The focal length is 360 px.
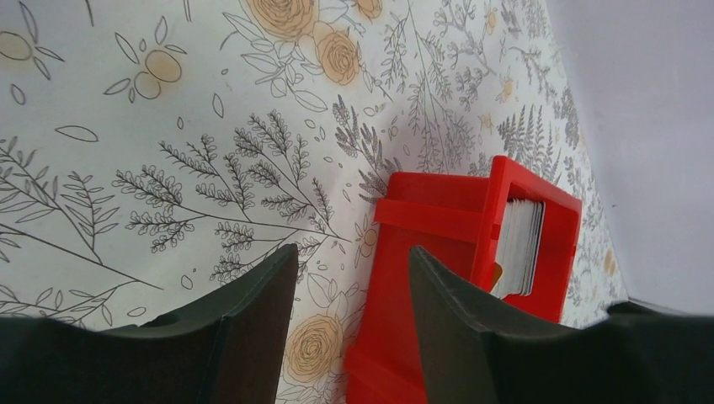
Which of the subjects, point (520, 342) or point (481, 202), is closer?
point (520, 342)

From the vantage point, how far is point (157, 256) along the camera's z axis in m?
0.145

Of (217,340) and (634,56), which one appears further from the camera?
(634,56)

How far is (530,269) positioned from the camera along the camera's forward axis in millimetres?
203

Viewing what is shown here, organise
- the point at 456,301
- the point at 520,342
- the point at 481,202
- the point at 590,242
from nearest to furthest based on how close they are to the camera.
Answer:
the point at 520,342, the point at 456,301, the point at 481,202, the point at 590,242

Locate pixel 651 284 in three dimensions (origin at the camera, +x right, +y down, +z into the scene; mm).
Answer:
(560, 150, 686)

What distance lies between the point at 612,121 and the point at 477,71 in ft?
0.919

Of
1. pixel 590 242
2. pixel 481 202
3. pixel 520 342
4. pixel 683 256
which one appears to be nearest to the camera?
pixel 520 342

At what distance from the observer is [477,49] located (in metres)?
0.275

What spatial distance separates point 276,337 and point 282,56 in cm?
12.6

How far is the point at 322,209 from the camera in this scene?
196mm

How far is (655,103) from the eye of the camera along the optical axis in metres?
0.398

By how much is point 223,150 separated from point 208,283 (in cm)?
5.9

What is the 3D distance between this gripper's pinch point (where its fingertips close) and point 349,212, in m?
0.062

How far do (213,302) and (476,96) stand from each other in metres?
0.257

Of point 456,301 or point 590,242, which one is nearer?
point 456,301

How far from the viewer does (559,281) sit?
0.239 metres

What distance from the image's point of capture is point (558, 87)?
14.97 inches

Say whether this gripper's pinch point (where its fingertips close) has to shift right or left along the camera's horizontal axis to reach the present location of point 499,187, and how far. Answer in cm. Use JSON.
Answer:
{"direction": "right", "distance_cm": 6.5}

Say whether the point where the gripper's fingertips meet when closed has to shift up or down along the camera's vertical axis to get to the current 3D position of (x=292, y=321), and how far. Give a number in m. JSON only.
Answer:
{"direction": "down", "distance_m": 0.043}

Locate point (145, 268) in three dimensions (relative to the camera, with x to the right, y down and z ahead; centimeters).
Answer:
(-8.5, 2.5, 14.2)

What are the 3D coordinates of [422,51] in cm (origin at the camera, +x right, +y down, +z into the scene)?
(4.1, -10.0, 23.4)

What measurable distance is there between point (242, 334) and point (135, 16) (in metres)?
0.124

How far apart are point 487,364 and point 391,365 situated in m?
0.146

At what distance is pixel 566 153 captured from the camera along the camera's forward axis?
1.365 ft

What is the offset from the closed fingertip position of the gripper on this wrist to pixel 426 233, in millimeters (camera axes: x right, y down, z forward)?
(38, -4, 44)

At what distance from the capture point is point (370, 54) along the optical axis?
0.205 metres
